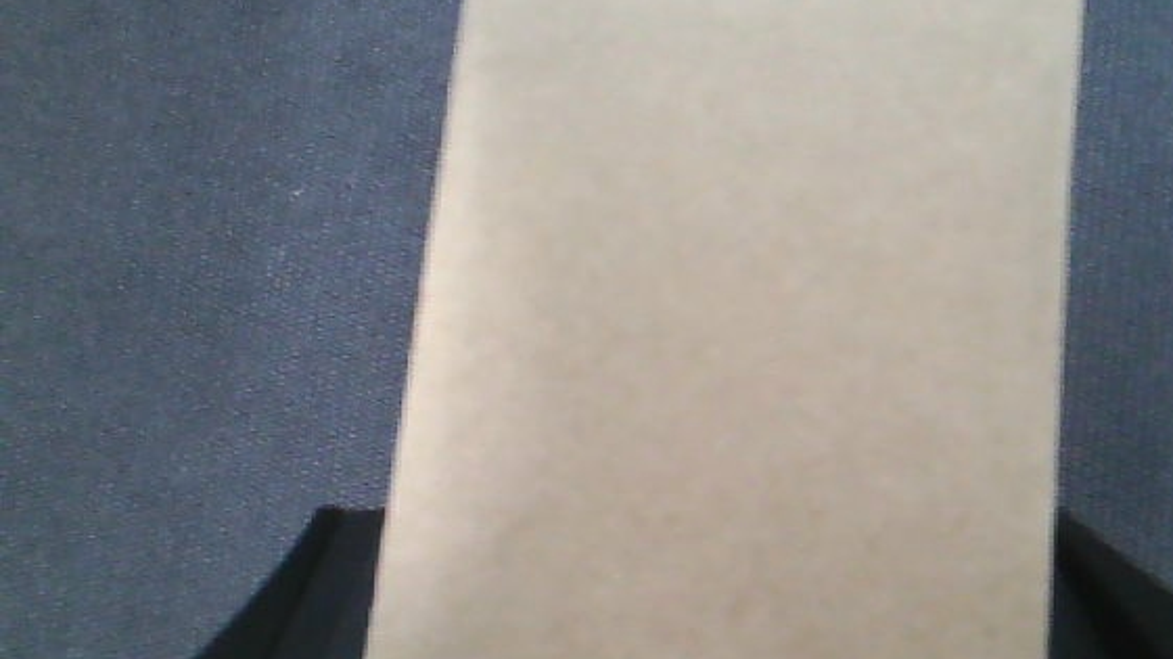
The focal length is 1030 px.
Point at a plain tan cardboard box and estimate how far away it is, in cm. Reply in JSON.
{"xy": [718, 544], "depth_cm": 7.1}
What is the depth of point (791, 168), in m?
0.073
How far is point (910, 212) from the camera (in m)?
0.073
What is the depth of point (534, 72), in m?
0.075
